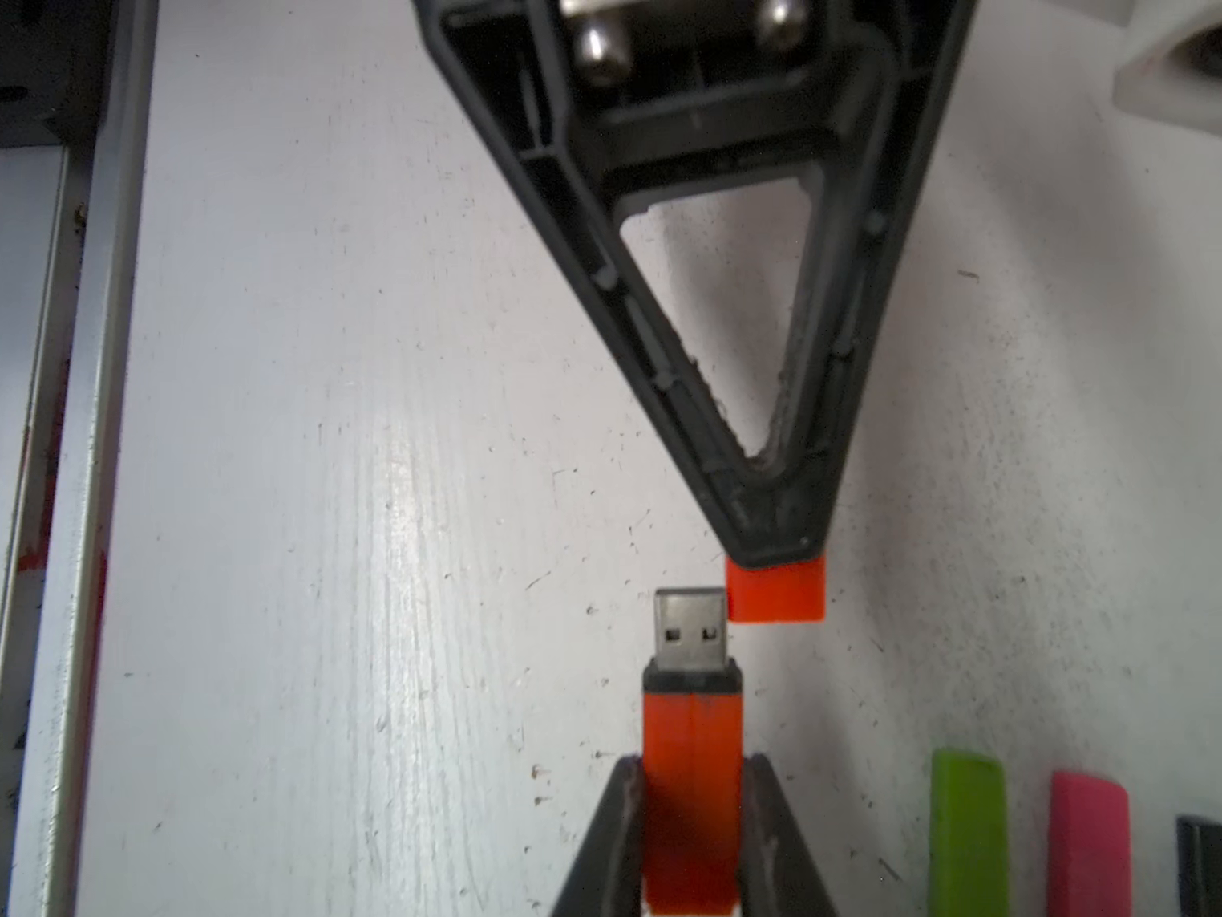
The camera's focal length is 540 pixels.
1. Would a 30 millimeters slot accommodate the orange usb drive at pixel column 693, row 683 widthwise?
yes
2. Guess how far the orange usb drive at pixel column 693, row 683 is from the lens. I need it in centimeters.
From where the picture was taken, the orange usb drive at pixel column 693, row 683 is about 9.2 centimeters away.
